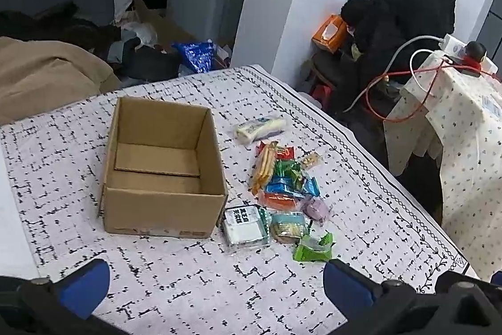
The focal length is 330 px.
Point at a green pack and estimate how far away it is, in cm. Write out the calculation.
Pixel: (312, 247)
Edge pixels: (296, 245), (332, 248)
Apparent span = √((332 − 296)² + (248 − 245)²) = 36 px
True span ≈ 5.4 cm
Distance from the camera = focal length × true span / apparent span = 330 × 5.4 / 36 = 49.5 cm
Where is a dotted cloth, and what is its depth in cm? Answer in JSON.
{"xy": [488, 171], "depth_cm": 46.1}
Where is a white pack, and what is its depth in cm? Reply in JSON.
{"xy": [243, 226], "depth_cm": 48.6}
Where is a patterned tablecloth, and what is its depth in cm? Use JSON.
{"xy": [176, 287], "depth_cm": 41.9}
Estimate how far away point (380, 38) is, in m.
0.906
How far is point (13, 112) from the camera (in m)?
0.663
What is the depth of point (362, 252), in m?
0.503
